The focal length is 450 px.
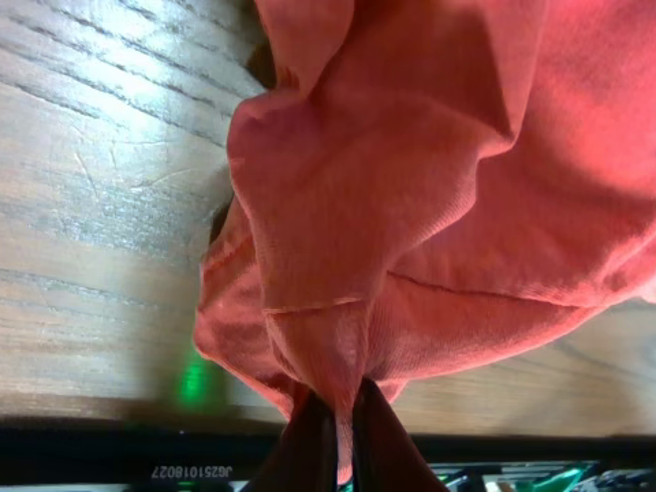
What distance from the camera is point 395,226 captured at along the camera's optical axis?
0.12 metres

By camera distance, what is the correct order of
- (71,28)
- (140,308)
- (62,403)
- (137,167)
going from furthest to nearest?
(62,403) → (140,308) → (137,167) → (71,28)

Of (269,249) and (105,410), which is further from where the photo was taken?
(105,410)

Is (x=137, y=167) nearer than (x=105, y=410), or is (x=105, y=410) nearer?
(x=137, y=167)

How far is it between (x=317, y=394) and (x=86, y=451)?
0.706ft

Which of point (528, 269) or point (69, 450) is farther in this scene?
point (69, 450)

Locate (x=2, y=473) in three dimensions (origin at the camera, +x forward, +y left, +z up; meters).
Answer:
(0.221, 0.159, -0.111)

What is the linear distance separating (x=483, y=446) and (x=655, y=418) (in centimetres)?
19.8

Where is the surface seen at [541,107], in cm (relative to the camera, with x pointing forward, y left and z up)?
(12.4, -6.1, 4.0)

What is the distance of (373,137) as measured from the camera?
116mm

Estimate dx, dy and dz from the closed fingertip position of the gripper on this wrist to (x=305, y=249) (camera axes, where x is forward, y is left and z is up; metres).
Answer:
(0.017, 0.008, 0.033)

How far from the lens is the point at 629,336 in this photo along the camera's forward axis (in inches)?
10.30

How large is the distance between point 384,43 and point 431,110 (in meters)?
0.02

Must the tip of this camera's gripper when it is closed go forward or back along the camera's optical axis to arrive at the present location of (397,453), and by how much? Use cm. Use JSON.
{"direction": "back", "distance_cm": 3.3}

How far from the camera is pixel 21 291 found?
0.514ft

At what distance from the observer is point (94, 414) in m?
0.23

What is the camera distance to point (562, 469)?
0.41 m

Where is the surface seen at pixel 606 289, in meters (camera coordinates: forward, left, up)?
(0.176, -0.114, -0.018)

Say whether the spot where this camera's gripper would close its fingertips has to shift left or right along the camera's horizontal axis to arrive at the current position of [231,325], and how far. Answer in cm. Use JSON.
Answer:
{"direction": "left", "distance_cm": 3.4}

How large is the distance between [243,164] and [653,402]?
43.6 centimetres

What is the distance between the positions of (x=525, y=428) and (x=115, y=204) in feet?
1.22

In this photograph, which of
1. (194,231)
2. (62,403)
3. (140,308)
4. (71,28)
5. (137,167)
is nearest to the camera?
(71,28)

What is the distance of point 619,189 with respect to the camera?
14.7 cm

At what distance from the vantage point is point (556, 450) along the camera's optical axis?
40.0cm

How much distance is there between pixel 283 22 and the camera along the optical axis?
0.319 ft

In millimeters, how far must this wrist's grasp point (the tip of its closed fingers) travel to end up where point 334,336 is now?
16

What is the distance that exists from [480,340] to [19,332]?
0.17 meters
